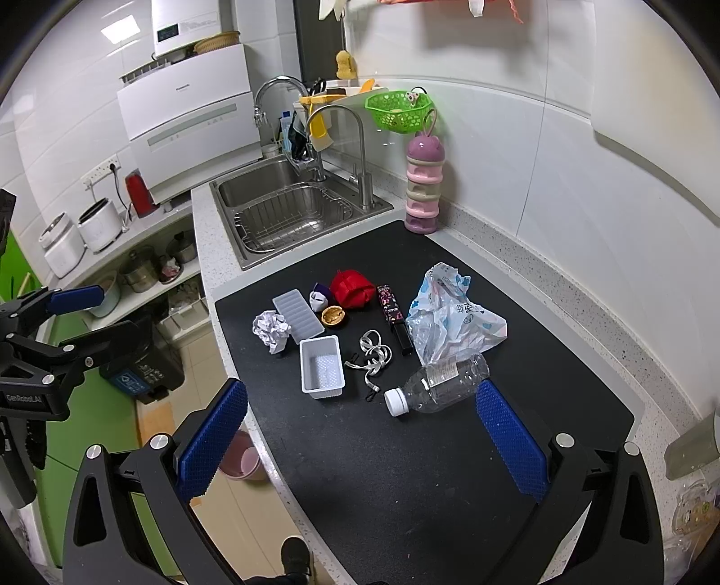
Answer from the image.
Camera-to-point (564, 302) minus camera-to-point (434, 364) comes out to 0.07m.
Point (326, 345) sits 0.38m from the camera.
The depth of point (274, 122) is 1.12m.
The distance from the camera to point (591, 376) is 0.32m.
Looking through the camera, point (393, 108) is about 0.52m away.
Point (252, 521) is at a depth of 0.81m.
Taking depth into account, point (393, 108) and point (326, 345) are 0.54m apart.
